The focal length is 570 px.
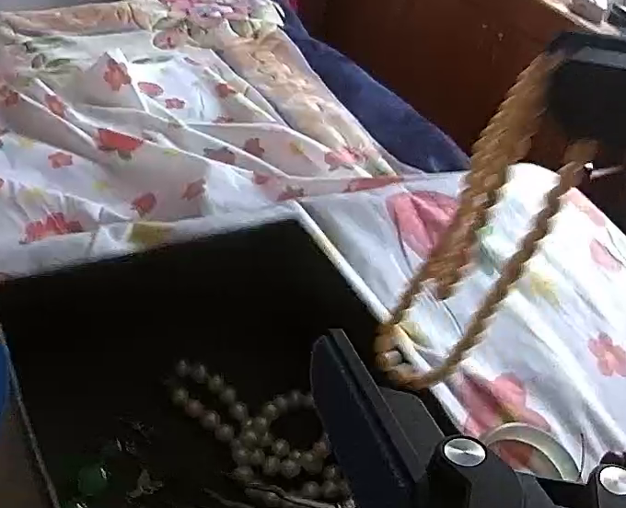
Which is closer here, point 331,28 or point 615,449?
point 615,449

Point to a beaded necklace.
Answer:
(518, 282)

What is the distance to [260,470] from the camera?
20.6 centimetres

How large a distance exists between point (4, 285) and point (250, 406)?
10.9 cm

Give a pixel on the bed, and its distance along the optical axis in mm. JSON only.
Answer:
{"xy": [71, 133], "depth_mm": 733}

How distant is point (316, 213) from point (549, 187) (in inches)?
9.24

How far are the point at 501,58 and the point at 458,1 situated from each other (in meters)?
0.207

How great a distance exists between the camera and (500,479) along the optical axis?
7.7cm

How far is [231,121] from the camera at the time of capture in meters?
0.897

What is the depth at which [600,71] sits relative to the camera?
0.101 metres

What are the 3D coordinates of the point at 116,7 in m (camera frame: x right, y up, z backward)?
(-0.415, 0.544, -1.108)

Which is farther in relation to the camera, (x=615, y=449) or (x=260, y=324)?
(x=615, y=449)

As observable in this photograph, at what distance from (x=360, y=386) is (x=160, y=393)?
0.457 feet

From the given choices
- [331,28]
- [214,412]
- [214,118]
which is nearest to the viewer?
[214,412]

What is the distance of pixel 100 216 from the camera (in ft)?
1.993

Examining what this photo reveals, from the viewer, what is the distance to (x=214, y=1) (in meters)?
1.226

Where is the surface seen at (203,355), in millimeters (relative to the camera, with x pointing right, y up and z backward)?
(-45, -43, -234)

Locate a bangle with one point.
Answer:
[536,446]

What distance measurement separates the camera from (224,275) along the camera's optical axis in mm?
224

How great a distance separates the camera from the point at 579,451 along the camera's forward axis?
0.261 m

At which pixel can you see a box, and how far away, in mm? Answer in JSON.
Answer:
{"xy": [163, 299], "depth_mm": 213}
